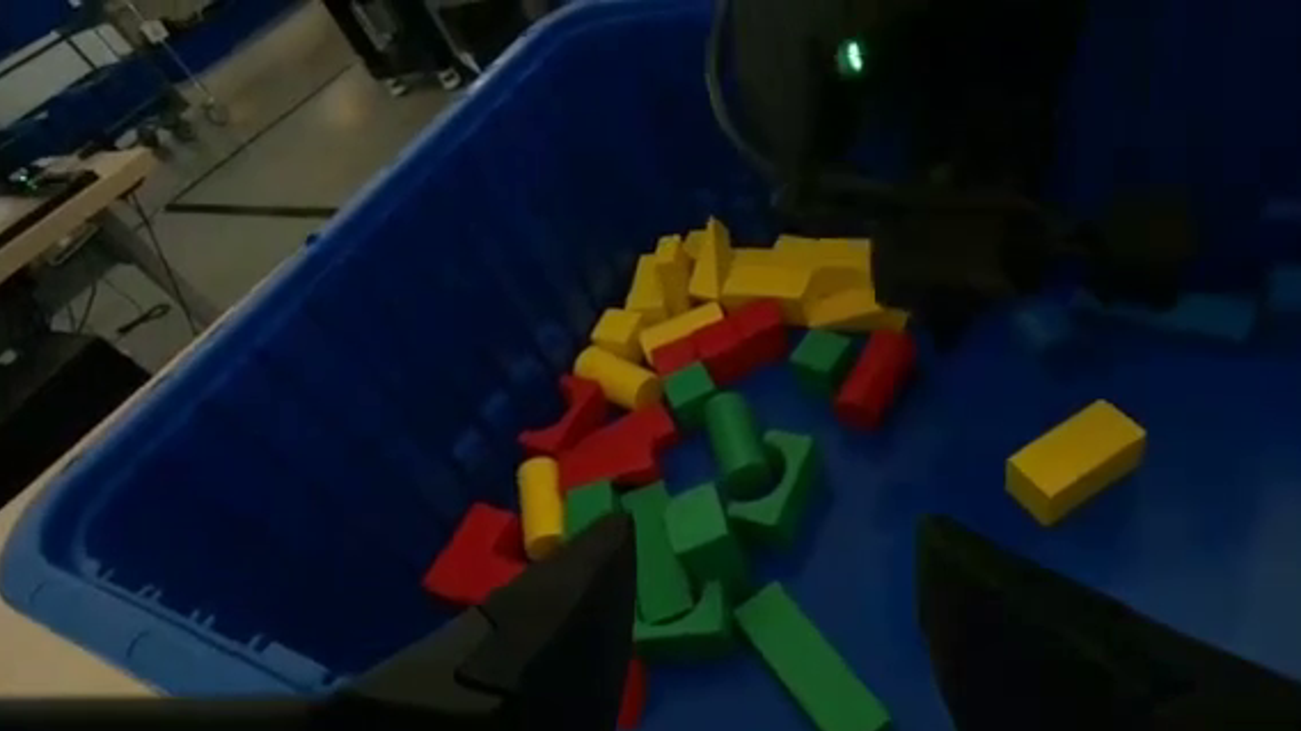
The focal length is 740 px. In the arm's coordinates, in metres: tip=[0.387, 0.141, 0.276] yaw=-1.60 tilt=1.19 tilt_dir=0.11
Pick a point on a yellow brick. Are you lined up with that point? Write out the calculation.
Yellow brick: pixel (1068, 466)
Going straight down, the gripper lands: below the picture
Gap right in the picture ≈ 0.100 m
Gap up in the picture ≈ 0.191 m
Picture right, in the arm's axes = (cos(yaw), sin(yaw)) = (cos(-1.60), sin(-1.60)) = (-0.029, -1.000)
Picture up, in the arm's axes = (-sin(yaw), cos(yaw)) = (1.000, -0.029)
Move = gap right × picture right + gap up × picture up = 0.100 × (-0.029, -1.000) + 0.191 × (1.000, -0.029) = (0.188, -0.106) m
Goal = tip + move = (0.387, 0.141) + (0.188, -0.106) = (0.575, 0.035) m
Distance to move = √(0.188² + (-0.106)²) = 0.216 m
Lined up (within 0.02 m)? 0.216 ≥ 0.02, so no
